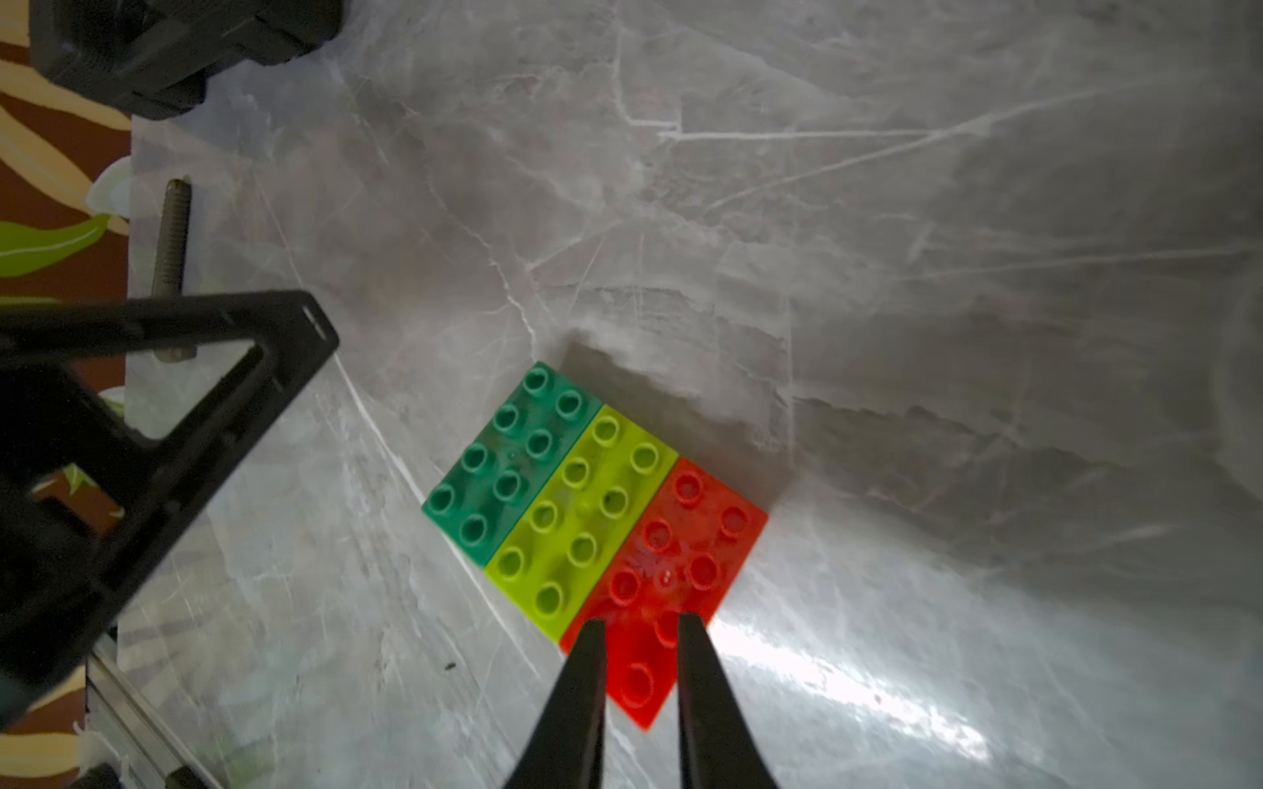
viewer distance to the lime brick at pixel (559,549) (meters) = 0.14
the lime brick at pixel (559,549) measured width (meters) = 0.03
